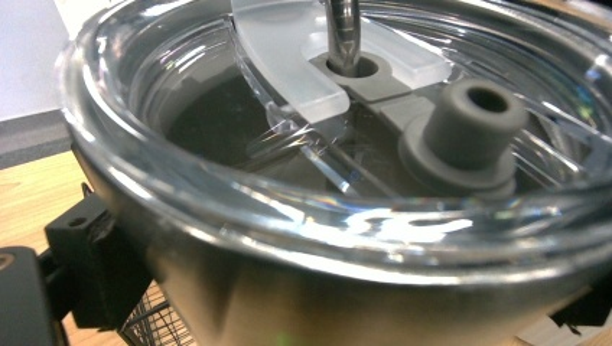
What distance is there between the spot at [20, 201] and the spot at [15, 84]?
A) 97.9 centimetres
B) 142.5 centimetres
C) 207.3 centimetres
B)
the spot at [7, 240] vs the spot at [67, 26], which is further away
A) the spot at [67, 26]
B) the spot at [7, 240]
A)
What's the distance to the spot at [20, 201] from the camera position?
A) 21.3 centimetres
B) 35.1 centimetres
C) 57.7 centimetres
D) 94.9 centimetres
B)
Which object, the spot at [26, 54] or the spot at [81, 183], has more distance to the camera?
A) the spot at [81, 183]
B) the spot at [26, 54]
B)
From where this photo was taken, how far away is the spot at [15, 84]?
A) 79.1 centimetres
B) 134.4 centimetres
B)
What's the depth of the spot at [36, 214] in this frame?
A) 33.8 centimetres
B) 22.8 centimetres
A)
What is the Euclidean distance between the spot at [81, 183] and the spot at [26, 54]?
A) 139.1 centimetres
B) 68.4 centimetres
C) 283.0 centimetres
A)
